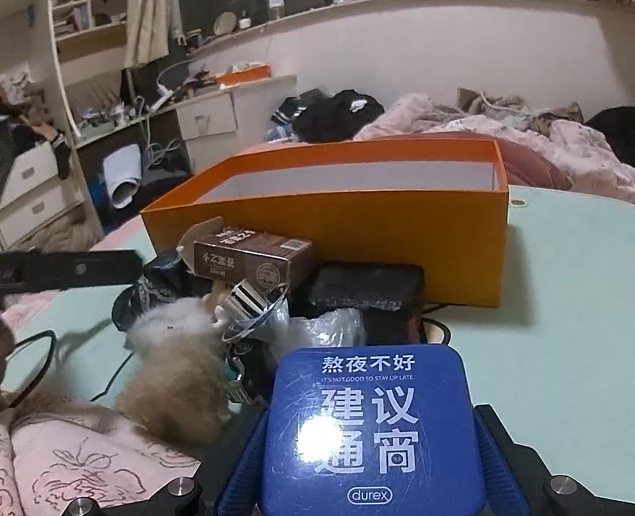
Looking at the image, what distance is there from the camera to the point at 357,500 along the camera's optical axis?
0.07 metres

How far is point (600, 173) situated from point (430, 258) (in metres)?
0.50

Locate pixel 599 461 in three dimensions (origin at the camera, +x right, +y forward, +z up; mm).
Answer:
(109, 94, -73)

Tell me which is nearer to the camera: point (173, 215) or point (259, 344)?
point (259, 344)

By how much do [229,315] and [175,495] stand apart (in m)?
0.11

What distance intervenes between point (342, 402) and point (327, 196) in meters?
0.13

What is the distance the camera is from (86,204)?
1.20 m

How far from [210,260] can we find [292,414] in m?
0.14

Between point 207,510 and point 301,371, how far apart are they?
0.05 meters

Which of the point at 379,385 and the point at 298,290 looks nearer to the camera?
the point at 379,385

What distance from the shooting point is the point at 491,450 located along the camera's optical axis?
74mm

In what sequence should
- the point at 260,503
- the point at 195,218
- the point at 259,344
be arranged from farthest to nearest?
the point at 195,218
the point at 259,344
the point at 260,503

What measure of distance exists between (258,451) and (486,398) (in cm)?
10.5

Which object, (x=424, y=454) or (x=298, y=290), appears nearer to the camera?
(x=424, y=454)

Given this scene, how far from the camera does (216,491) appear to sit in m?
0.07

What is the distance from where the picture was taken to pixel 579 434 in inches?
4.23

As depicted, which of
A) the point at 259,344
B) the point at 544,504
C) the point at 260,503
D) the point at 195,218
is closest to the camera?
the point at 544,504

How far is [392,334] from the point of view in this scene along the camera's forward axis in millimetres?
175

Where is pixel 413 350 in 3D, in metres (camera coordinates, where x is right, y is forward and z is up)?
(0.029, 0.106, -0.028)

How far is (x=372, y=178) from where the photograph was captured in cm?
32.9

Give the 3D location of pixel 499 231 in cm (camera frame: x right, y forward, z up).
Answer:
(9.3, 17.4, 1.7)

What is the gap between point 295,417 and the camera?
93 mm

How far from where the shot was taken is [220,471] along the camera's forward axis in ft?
0.24
